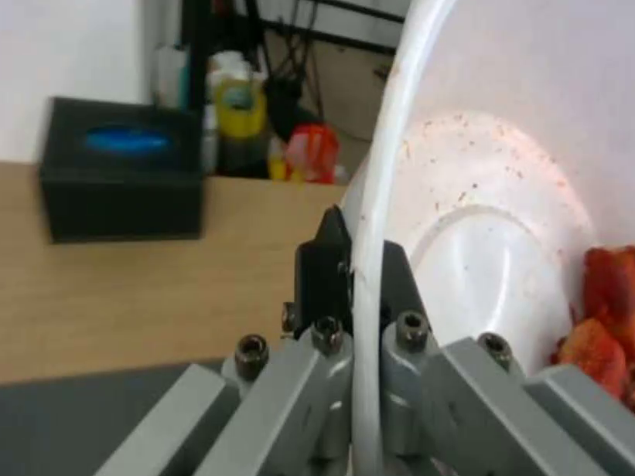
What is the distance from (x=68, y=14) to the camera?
46.2cm

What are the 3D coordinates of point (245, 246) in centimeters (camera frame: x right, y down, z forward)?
(-11.4, 1.0, 59.7)

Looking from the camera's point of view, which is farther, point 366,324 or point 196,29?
point 196,29

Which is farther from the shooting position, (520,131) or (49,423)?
(49,423)

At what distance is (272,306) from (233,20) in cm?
212.4

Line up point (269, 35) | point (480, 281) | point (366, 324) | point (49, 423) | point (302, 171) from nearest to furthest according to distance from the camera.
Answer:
1. point (366, 324)
2. point (480, 281)
3. point (49, 423)
4. point (302, 171)
5. point (269, 35)

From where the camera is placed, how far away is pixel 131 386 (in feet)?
1.421

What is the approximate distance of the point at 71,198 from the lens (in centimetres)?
46.3

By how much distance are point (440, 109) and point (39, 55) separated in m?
0.531

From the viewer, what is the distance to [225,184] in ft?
2.163

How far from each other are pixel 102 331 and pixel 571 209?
1.596 ft

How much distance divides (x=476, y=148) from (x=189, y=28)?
591 millimetres

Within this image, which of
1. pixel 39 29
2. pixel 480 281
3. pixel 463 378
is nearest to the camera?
pixel 463 378

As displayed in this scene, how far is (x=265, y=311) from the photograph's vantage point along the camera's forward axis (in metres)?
0.543

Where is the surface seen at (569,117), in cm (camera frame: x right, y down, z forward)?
(13.5, -4.9, 20.4)

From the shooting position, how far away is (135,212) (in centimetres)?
50.6

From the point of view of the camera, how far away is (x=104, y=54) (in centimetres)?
50.1

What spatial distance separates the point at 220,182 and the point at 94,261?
0.225m

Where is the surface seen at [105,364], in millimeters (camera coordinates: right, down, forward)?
(-251, 112, 438)

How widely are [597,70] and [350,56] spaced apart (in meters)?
2.939

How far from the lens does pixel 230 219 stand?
2.027 feet

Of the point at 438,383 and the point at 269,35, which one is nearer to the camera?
the point at 438,383

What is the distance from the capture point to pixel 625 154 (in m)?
0.201
